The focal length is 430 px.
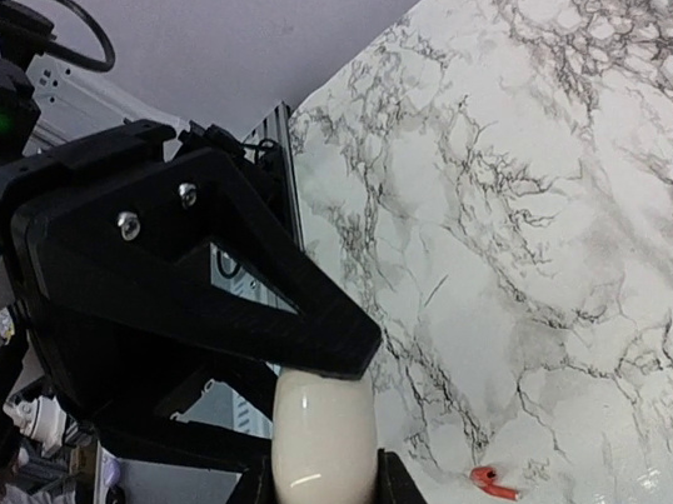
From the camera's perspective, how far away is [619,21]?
0.917 ft

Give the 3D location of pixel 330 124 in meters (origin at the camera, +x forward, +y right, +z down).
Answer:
(0.538, -0.007, -0.163)

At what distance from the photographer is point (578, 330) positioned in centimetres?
22.4

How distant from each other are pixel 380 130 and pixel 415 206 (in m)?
0.128

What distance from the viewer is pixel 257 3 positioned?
0.560 m

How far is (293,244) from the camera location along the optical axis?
110 mm

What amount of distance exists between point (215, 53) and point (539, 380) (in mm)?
624

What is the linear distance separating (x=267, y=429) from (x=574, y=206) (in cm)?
31.8

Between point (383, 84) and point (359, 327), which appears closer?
point (359, 327)

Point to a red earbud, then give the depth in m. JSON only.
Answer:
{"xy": [490, 484], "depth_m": 0.212}

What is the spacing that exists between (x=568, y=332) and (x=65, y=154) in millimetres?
259

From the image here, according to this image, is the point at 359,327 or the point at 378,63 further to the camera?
the point at 378,63

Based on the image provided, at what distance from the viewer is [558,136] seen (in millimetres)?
288

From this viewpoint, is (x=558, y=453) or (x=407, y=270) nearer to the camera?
(x=558, y=453)

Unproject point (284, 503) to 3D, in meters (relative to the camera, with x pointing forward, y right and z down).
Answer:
(0.076, -0.010, 0.051)

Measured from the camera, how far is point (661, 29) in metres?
0.247

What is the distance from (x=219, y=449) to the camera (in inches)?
4.75

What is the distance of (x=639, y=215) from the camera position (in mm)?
221
